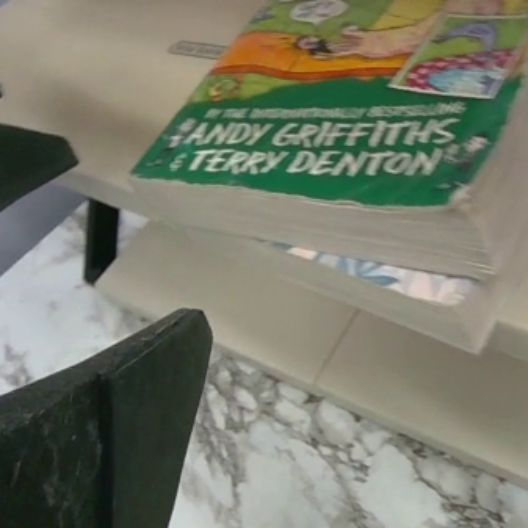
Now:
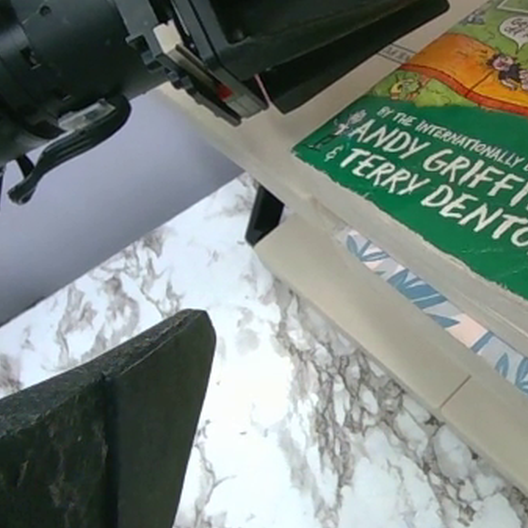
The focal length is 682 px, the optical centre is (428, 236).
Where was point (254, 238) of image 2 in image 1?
[93, 277]
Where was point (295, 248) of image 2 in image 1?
[139, 275]
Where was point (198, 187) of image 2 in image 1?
[17, 246]
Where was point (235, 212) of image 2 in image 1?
[66, 258]
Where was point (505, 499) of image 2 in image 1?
[393, 447]
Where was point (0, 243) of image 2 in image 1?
out of view
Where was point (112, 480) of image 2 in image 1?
on the gripper
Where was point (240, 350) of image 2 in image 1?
hidden
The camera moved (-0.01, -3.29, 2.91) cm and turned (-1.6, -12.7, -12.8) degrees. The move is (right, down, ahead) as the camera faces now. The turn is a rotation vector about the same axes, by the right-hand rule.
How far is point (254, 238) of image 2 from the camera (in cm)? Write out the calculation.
Match in image 1: (93, 277)
Lens distortion: small
Corrected for the turn = (93, 277) rotated by (1.6, 12.7, 12.8) degrees = (265, 202)
Shift in y = 202 − 238 = -36 px
Pixels from centre = 202 − 236 = -34 px
Depth = (focal length × move down − pixels from centre × move ahead) / shift = (682 × (-3.29) − (-34) × 2.91) / (-36) = (-2243.78 − (-98.94)) / (-36) = -2144.84 / (-36) = 59.6 cm
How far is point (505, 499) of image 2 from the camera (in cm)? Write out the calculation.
Match in image 1: (393, 447)
Lens distortion: small
Corrected for the turn = (393, 447) rotated by (1.6, 12.7, 12.8) degrees = (500, 431)
Shift in y = 431 − 499 = -68 px
Pixels from centre = 431 − 236 = 195 px
Depth = (focal length × move down − pixels from centre × move ahead) / shift = (682 × (-3.29) − 195 × 2.91) / (-68) = (-2243.78 − 567.45) / (-68) = -2811.23 / (-68) = 41.3 cm
